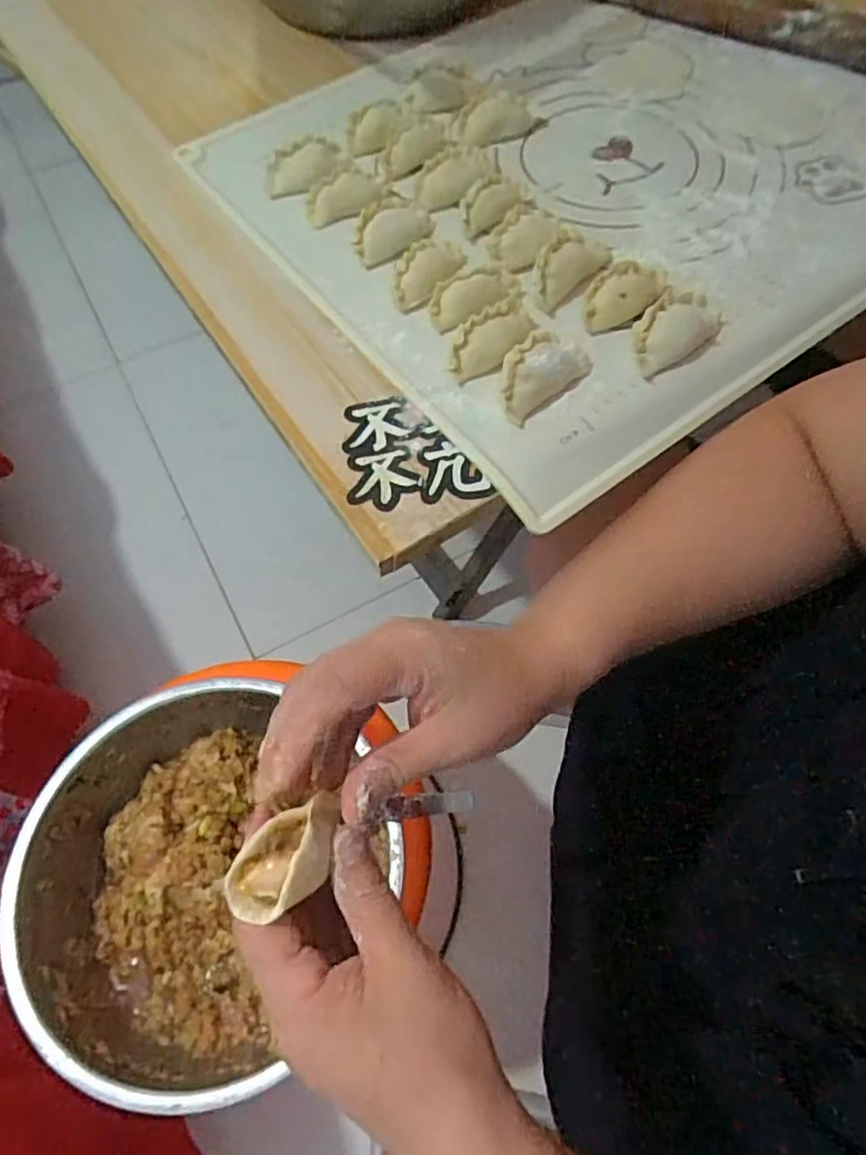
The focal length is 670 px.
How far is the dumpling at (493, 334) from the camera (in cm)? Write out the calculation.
Edges: (449, 368), (530, 313)
Real span: about 5.4 cm
Span in the image = sqrt((530 - 449)^2 + (368 - 313)^2) = 98 px
Depth = focal length * real span / span in the image = 670 * 5.4 / 98 = 36.9 cm
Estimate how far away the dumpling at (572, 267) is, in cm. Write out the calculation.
Edges: (542, 309), (608, 250)
Real span: about 5.2 cm
Span in the image = sqrt((608 - 542)^2 + (309 - 250)^2) = 89 px
Depth = focal length * real span / span in the image = 670 * 5.2 / 89 = 39.1 cm
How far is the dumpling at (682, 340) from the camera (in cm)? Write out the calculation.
Edges: (637, 366), (707, 303)
Real span: about 5.2 cm
Span in the image = sqrt((707 - 637)^2 + (366 - 303)^2) = 94 px
Depth = focal length * real span / span in the image = 670 * 5.2 / 94 = 37.1 cm
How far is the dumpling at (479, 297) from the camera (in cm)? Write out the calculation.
Edges: (433, 324), (512, 276)
Real span: about 5.4 cm
Span in the image = sqrt((512 - 433)^2 + (324 - 276)^2) = 92 px
Depth = focal length * real span / span in the image = 670 * 5.4 / 92 = 39.3 cm
